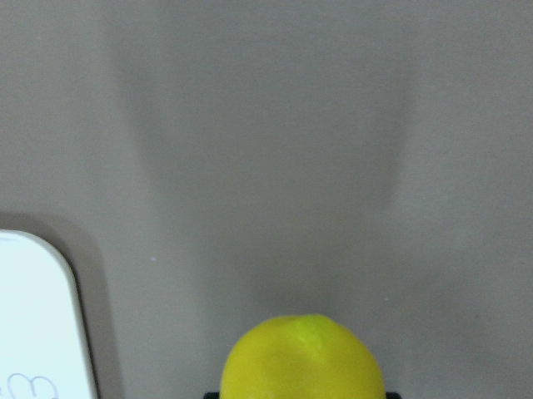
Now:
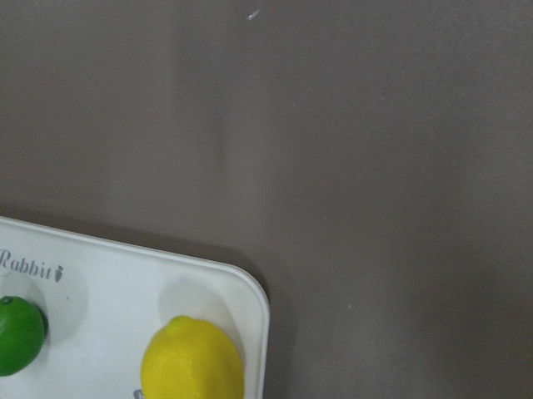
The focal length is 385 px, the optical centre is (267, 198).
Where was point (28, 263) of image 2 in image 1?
out of view
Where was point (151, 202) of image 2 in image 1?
out of view
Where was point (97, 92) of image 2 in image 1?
out of view
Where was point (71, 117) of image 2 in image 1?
out of view
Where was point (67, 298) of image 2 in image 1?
out of view
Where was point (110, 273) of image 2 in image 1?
out of view
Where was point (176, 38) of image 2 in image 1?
out of view
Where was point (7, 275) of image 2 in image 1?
out of view
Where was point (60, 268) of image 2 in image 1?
out of view
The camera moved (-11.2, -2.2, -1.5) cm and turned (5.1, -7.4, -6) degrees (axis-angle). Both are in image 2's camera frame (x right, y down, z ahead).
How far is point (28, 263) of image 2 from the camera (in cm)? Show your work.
Same point in image 1: out of view, so can't triangulate
Depth ≈ 34.4 cm
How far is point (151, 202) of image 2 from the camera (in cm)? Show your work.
Same point in image 1: out of view, so can't triangulate
Depth ≈ 29.1 cm
